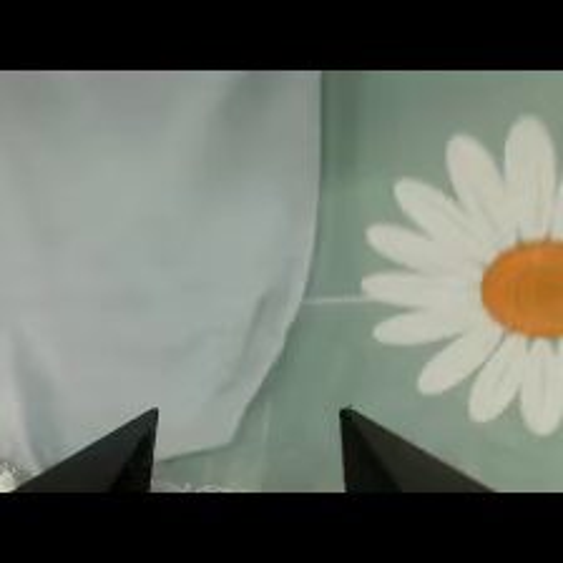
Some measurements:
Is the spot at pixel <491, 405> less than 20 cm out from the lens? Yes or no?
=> No.
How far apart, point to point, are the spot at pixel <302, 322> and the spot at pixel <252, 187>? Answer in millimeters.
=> 64
